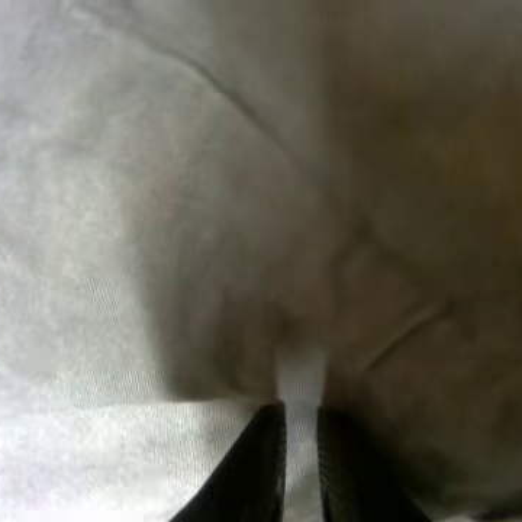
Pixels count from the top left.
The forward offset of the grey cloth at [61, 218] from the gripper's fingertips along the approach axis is 9 mm.
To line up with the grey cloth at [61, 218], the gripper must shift left.
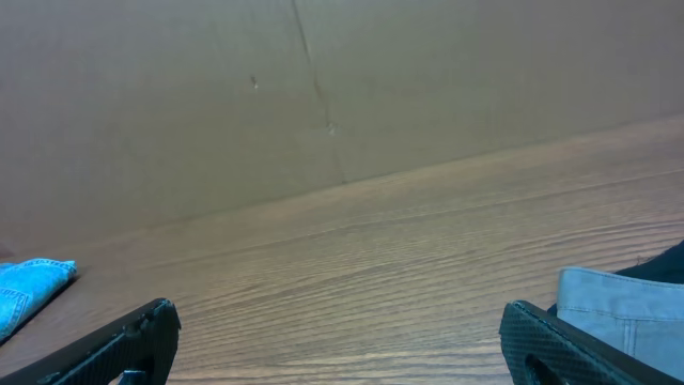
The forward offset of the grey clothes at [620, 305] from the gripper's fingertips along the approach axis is 127 mm.
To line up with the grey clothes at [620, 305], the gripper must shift right.
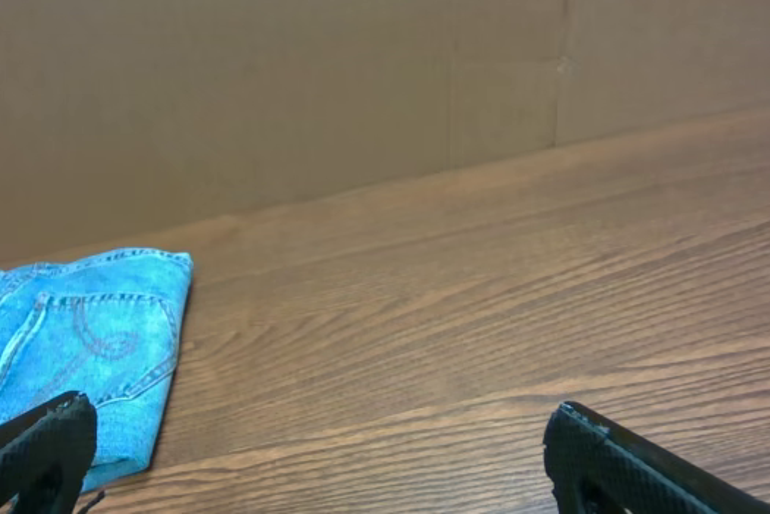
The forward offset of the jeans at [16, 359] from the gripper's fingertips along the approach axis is 210 mm.
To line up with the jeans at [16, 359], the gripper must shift left.
